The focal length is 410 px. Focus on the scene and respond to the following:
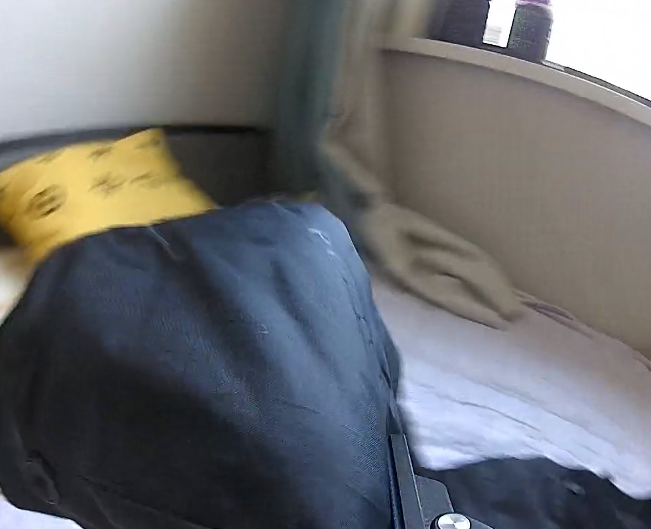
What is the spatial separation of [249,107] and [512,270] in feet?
2.437

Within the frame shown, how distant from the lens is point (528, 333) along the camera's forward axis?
66.9cm

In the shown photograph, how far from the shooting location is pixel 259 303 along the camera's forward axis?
0.082 meters

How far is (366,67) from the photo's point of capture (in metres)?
0.804

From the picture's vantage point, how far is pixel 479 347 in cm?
57.9

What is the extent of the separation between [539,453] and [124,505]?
459 millimetres

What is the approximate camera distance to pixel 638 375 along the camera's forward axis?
0.623 meters

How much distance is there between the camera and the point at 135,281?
81 millimetres

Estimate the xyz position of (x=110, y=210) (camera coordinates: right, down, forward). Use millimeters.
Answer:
(-269, -79, 458)

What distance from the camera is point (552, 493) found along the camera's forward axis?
0.957 feet

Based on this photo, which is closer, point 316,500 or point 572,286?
point 316,500

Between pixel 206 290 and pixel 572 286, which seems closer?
pixel 206 290

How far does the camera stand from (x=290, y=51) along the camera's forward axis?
95.7 centimetres

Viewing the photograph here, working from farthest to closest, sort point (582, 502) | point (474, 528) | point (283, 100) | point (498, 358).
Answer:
point (283, 100) > point (498, 358) > point (582, 502) > point (474, 528)

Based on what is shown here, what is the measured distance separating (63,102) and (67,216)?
0.283 metres

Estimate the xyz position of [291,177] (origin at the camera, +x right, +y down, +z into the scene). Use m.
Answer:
(-0.093, -0.235, 1.077)

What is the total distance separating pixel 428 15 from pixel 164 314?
3.514 ft

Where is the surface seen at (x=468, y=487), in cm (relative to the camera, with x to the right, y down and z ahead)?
(12.2, 18.7, 29.1)

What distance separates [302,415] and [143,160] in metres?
0.602

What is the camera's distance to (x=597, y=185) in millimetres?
742

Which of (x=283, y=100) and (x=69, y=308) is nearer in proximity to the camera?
(x=69, y=308)

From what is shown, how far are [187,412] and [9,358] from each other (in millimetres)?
50

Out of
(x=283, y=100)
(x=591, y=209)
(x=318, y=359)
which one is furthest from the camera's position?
(x=283, y=100)
